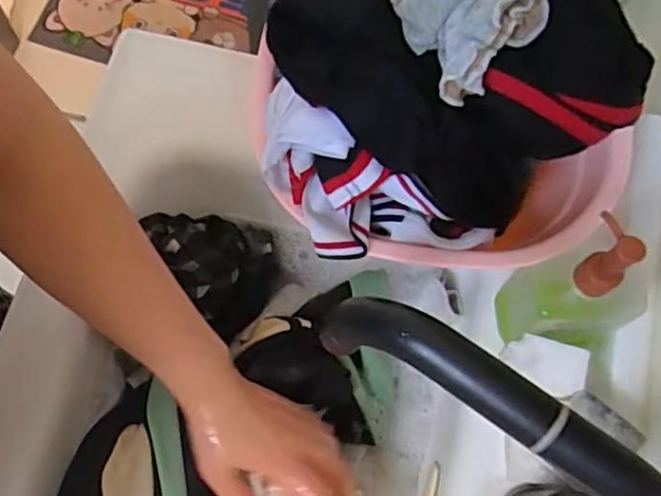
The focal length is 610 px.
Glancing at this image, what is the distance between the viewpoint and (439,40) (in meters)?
0.352

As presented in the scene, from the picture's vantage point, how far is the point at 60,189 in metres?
0.359

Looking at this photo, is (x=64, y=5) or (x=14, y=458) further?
(x=64, y=5)

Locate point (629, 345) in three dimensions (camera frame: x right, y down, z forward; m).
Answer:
(0.225, 0.077, 0.476)

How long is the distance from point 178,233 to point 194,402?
17.2cm

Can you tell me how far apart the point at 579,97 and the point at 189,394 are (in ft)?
1.004

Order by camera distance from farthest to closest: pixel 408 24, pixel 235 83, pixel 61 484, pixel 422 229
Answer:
pixel 235 83 > pixel 61 484 > pixel 422 229 > pixel 408 24

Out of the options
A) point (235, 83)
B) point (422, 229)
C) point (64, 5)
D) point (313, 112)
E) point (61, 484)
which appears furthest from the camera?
point (64, 5)

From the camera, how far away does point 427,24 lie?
0.350 meters

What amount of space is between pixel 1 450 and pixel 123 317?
20.1 centimetres

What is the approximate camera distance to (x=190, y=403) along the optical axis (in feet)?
1.360

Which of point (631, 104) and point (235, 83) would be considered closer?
point (631, 104)

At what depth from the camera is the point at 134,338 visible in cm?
39.7

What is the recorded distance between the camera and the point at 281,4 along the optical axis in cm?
39.9

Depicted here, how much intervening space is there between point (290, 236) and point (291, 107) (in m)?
0.211

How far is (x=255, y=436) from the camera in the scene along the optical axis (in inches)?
16.71

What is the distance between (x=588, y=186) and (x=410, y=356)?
27.1 cm

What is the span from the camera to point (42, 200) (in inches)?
13.94

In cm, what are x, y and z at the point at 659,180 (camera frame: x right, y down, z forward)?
(26.8, -5.2, 53.3)

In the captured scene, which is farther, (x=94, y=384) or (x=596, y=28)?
(x=94, y=384)

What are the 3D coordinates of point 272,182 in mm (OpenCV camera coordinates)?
(-43, -44, 436)

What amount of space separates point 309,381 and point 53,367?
22.2 centimetres

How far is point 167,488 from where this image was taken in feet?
1.474
